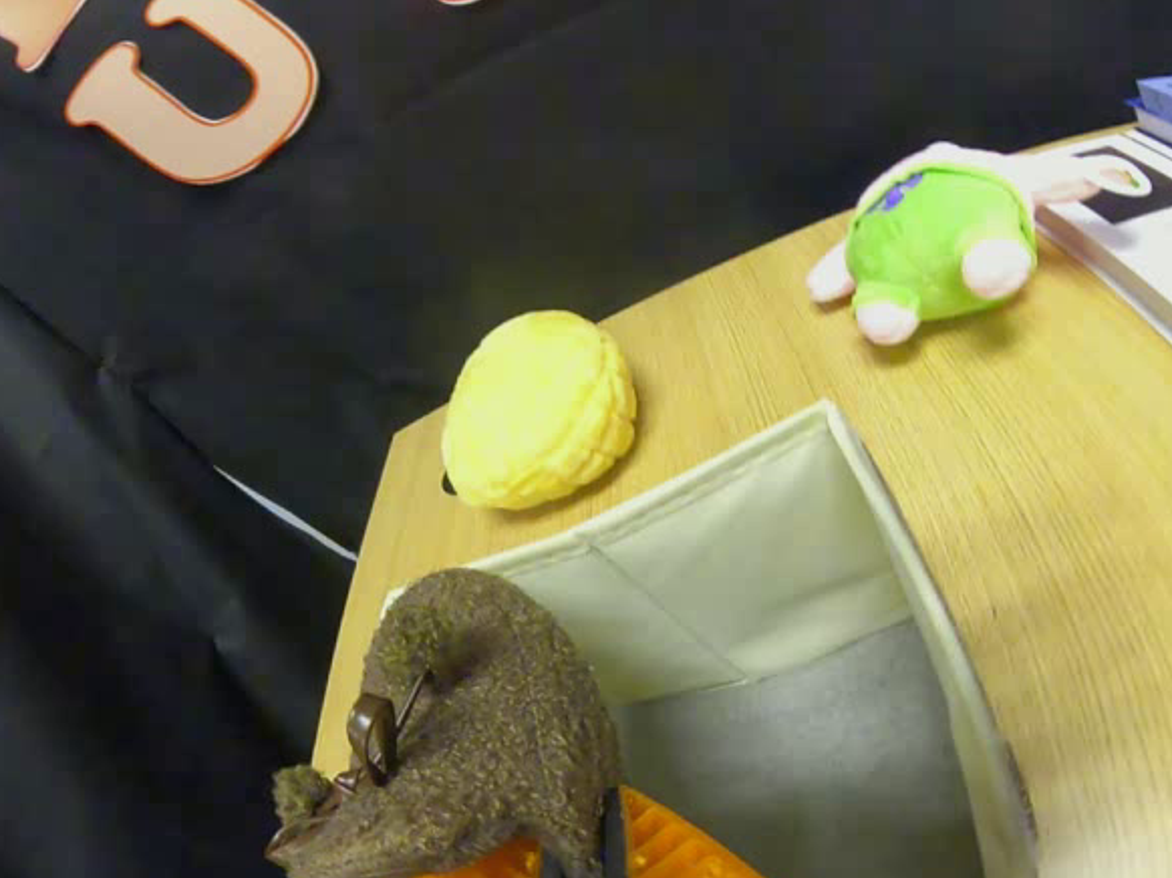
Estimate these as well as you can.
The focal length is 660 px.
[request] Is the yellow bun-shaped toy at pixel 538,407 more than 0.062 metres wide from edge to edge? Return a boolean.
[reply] True
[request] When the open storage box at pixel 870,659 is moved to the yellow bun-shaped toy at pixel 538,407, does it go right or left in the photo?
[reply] left
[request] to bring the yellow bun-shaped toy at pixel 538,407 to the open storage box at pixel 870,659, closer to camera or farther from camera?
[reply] closer
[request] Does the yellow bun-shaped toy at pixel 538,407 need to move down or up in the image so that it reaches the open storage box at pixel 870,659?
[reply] down
